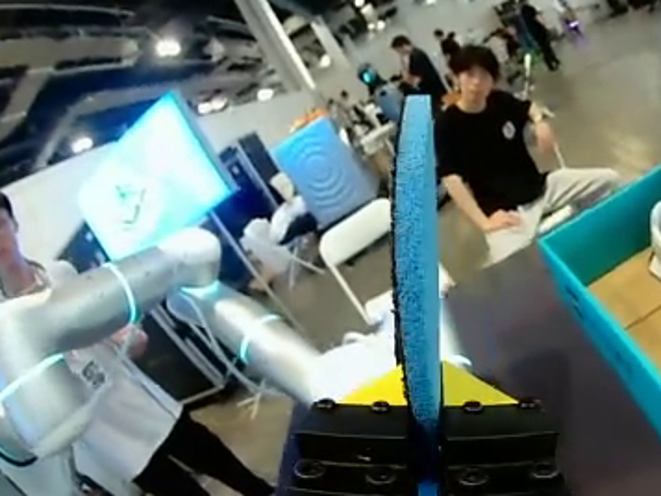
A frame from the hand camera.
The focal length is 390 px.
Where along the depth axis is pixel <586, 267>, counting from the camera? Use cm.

It's 56.9 centimetres away.

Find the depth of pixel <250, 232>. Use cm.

411.7 centimetres or so.

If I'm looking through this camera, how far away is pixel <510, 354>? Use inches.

Pixel <510, 354> sits about 23.5 inches away.

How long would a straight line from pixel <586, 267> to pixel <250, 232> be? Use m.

~3.781 metres

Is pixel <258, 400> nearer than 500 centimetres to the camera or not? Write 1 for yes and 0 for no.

1

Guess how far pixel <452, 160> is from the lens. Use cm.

It's 155.5 centimetres away.

